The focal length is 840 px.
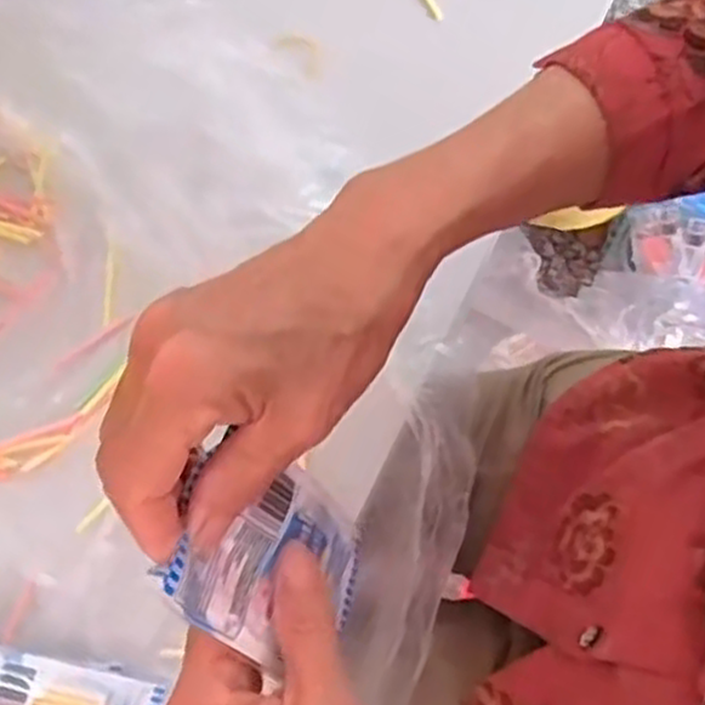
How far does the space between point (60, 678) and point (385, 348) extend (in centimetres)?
27.1

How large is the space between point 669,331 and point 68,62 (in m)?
0.751

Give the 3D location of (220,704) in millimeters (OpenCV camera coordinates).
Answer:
(-43, 115, 284)

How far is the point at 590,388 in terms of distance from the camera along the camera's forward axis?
54.1 centimetres

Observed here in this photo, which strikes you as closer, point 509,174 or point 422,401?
point 509,174

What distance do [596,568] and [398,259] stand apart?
25.6 centimetres

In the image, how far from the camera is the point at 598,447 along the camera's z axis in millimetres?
530

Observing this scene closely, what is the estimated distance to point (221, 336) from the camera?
248 millimetres

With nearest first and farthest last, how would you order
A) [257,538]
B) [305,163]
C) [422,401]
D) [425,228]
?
[425,228] < [257,538] < [422,401] < [305,163]

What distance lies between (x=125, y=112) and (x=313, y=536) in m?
0.293

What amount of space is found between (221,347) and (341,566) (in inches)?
5.30

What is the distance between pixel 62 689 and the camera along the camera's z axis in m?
0.423

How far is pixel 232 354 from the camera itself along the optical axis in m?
0.248

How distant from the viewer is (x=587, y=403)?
537 mm

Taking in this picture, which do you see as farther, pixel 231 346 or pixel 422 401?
pixel 422 401

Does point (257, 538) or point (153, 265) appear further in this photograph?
point (153, 265)

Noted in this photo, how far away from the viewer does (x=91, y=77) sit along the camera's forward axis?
0.475 m

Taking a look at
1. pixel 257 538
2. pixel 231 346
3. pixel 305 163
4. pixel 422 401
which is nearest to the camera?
pixel 231 346

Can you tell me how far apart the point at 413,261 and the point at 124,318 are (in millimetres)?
269

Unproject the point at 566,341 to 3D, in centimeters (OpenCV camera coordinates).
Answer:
(26.3, -1.4, 102.4)

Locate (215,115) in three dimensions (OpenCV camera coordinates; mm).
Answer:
(-82, -142, 497)

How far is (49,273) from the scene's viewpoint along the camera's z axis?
1.653 ft

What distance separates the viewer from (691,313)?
3.264 feet
